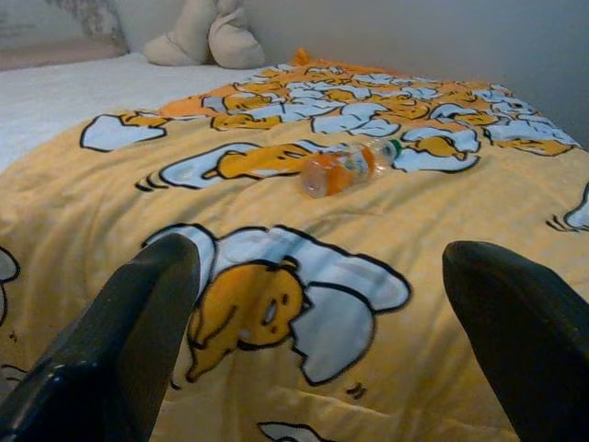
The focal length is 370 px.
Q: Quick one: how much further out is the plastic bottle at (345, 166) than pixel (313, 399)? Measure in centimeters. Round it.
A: 9
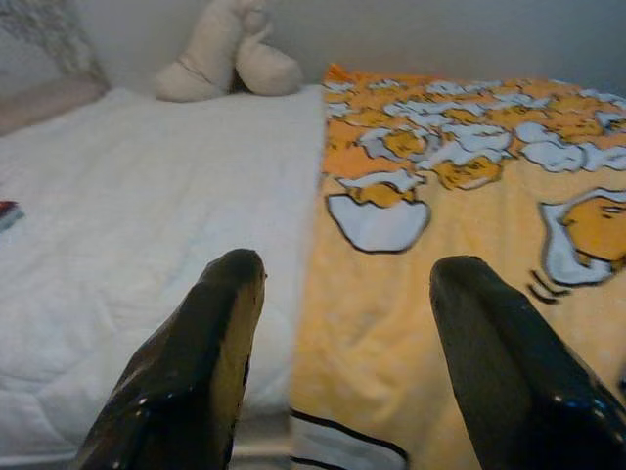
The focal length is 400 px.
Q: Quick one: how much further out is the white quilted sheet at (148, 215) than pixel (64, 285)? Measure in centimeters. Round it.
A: 13
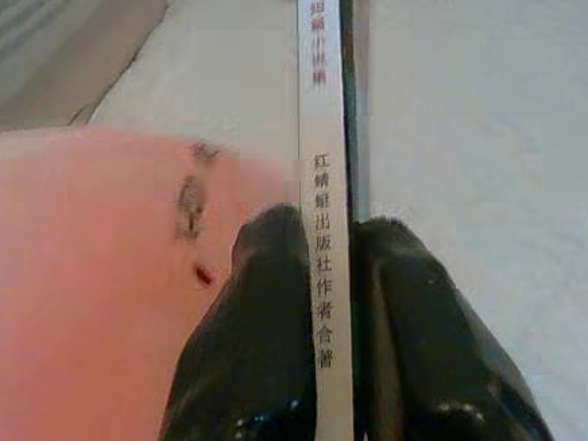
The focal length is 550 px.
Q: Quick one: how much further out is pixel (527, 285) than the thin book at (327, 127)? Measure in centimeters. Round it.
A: 27
